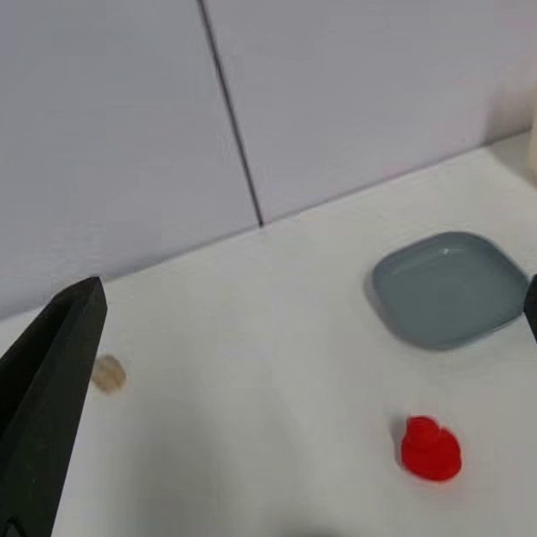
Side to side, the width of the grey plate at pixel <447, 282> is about thirteen centimetres.
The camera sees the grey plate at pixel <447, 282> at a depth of fifty-six centimetres.
